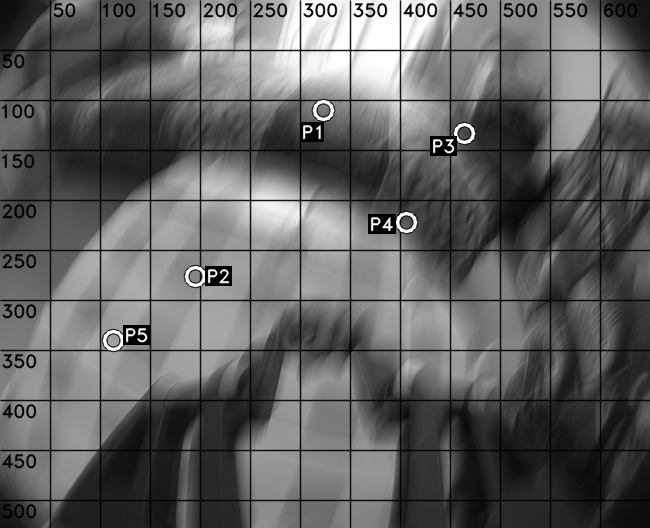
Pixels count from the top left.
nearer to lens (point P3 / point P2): point P2
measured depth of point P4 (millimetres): 495
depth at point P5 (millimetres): 213
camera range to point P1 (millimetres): 496
